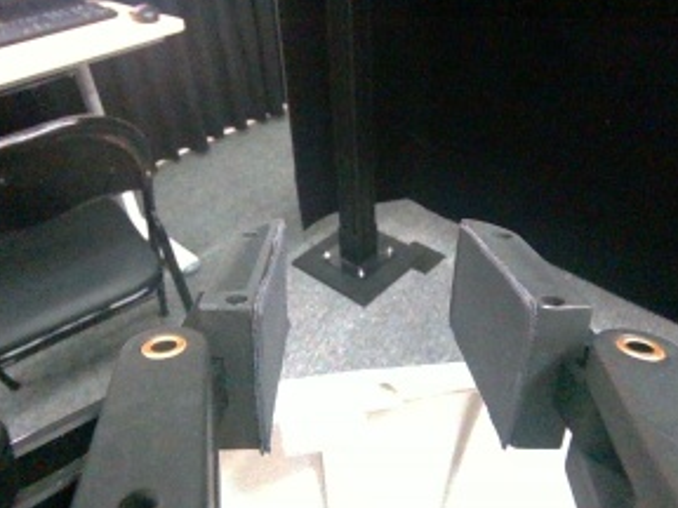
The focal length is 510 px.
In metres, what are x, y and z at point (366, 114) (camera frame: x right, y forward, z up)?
(0.057, 1.085, 0.298)

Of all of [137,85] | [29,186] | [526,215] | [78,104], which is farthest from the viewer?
[137,85]

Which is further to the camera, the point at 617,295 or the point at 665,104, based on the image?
the point at 617,295

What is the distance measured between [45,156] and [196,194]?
1.292m

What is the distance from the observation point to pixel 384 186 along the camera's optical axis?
167.6cm

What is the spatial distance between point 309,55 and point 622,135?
29.14 inches

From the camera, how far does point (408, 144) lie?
153.1 cm

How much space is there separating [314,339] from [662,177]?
32.63 inches

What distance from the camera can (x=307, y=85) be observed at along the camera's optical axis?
1324 mm

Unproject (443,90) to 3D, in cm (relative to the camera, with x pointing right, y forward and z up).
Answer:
(27.5, 134.7, 43.1)

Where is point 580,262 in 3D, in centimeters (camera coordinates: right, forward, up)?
(61.1, 131.0, -2.1)

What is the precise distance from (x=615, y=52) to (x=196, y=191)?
1494 millimetres

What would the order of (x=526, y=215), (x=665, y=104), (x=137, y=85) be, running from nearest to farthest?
(x=665, y=104) < (x=526, y=215) < (x=137, y=85)

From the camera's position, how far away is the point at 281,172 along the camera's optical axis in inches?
81.80

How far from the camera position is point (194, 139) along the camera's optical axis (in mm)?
2239

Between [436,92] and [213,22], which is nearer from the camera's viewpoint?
[436,92]

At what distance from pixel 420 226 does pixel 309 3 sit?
0.697m

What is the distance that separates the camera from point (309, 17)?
1.215 m

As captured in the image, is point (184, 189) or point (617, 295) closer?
point (617, 295)

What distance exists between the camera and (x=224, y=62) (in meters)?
2.163

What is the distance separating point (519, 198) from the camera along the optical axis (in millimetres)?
1345

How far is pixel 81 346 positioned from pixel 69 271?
20.28 inches

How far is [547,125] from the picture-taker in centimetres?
119.0
